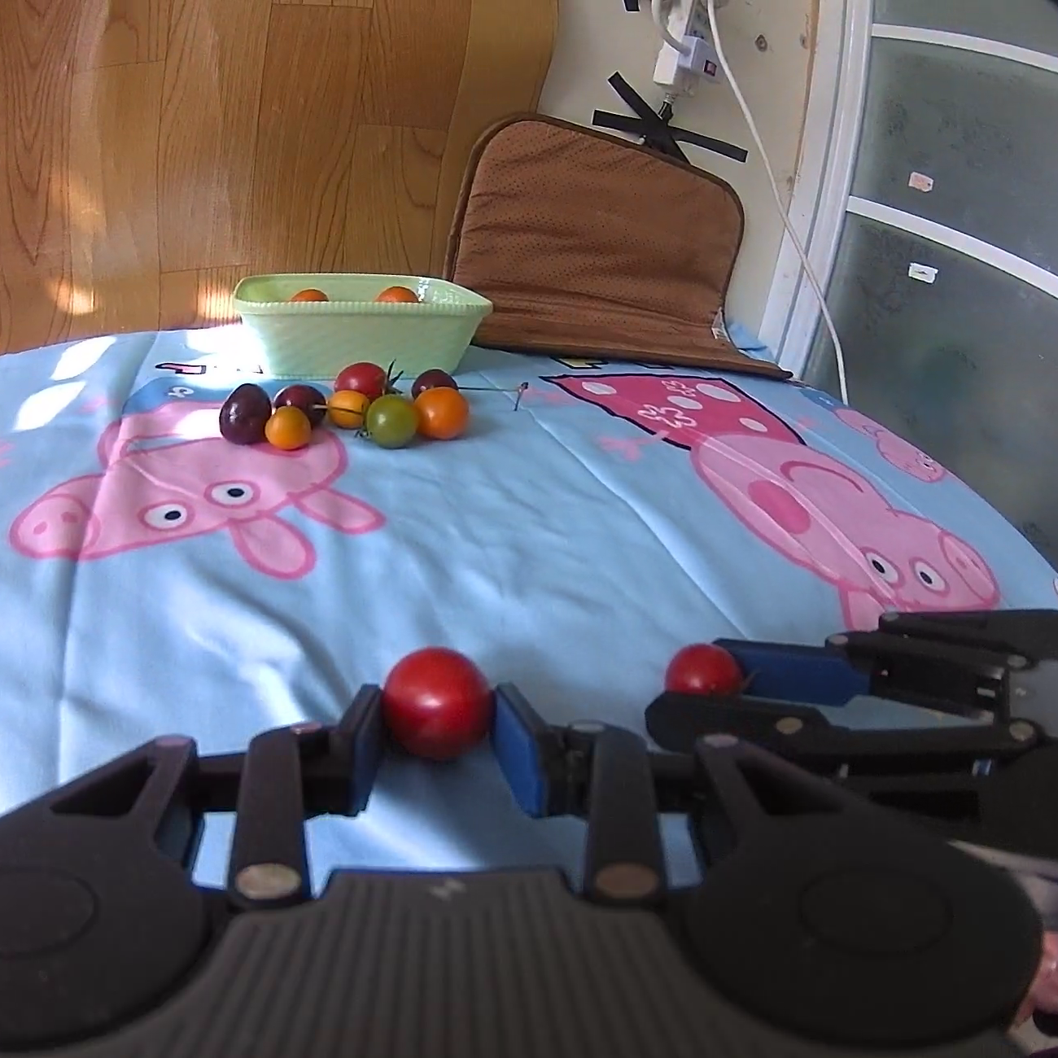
Operator: Considering only width, is the small orange tomato @ (443, 409) narrow enough to pass between fingers opened to 0.01 metres? Yes or no?
Robot: No
Operator: Move the pale green ribbed plastic basket @ (308, 339), not the camera: which way, horizontally, gets it centred in the image?
Robot: Right
